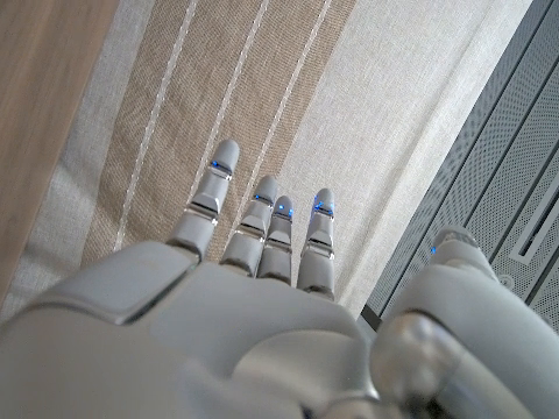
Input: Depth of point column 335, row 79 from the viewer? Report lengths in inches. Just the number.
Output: 21.9
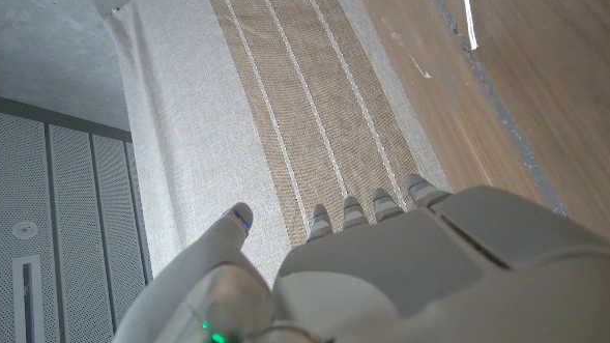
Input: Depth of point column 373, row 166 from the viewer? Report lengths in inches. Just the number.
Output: 19.4
